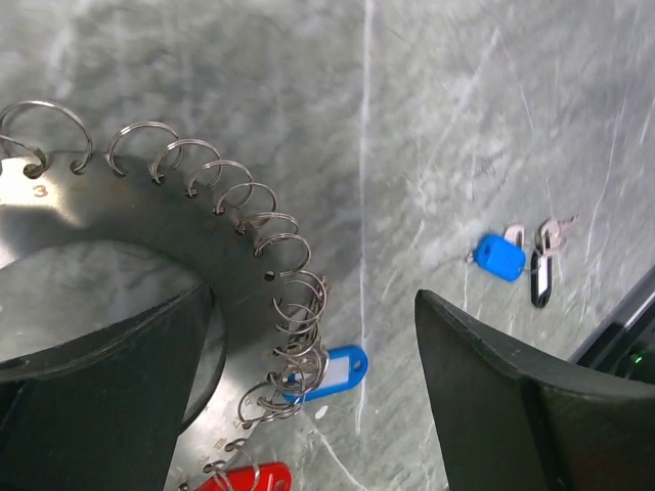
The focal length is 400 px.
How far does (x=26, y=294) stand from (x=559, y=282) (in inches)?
12.50

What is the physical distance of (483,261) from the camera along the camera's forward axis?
9.23 inches

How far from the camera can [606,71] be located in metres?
0.266

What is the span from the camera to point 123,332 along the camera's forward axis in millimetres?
96

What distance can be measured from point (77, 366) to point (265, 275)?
0.092 metres

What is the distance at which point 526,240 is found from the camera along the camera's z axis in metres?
0.260

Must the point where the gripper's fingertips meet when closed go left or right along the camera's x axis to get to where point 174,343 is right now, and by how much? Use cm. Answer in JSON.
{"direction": "left", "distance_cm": 3.9}

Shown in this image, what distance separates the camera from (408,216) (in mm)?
200

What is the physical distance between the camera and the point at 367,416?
21.8cm

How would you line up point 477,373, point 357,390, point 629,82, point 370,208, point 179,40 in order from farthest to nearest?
point 629,82 > point 357,390 > point 370,208 > point 179,40 > point 477,373

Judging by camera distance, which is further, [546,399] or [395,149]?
[395,149]

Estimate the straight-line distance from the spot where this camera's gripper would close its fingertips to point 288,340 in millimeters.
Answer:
38

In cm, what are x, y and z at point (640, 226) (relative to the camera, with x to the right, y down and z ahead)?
(27.7, -1.9, 35.0)

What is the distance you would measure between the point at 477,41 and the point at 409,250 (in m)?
0.110

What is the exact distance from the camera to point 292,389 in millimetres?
185

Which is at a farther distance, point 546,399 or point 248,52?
point 248,52

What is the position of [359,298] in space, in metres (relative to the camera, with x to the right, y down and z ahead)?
(0.016, 0.024, 0.196)

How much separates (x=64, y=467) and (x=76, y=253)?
75mm

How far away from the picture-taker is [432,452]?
0.850 feet

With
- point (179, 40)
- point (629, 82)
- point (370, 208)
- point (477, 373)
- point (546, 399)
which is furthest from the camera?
point (629, 82)

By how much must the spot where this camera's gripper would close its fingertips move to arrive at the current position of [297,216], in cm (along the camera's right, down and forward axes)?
(-0.6, -3.1, 1.8)

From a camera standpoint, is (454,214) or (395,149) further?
(454,214)

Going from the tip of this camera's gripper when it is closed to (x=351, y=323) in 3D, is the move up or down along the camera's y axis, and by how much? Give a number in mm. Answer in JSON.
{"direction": "down", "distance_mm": 19}

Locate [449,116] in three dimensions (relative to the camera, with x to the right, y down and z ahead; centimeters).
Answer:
(6.2, -6.6, 20.0)

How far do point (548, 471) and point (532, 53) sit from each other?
0.229 metres

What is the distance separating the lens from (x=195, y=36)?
0.432ft

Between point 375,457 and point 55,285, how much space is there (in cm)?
18.8
